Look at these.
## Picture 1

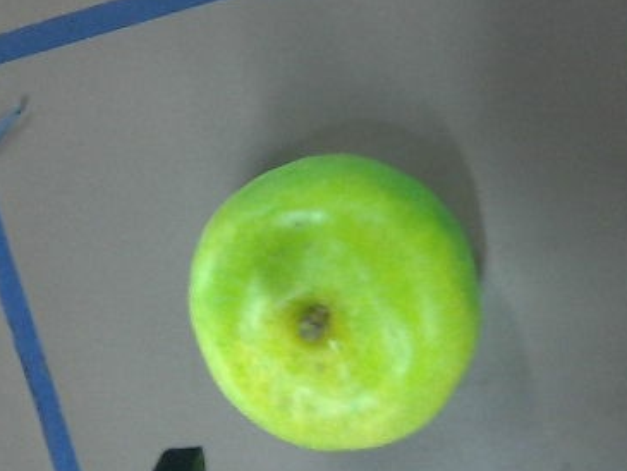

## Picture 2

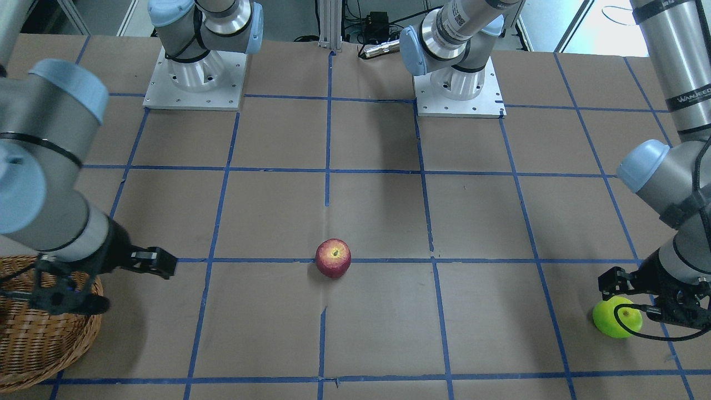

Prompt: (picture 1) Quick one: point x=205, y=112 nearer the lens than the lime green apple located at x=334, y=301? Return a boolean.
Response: false

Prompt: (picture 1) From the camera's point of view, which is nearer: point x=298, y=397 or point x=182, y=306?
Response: Point x=298, y=397, I think.

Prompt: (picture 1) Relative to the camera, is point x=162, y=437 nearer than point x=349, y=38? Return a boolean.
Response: false

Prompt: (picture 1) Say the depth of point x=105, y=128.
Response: 10.7 inches from the camera.

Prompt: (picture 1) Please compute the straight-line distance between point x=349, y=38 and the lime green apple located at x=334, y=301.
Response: The distance is about 3.4 inches.

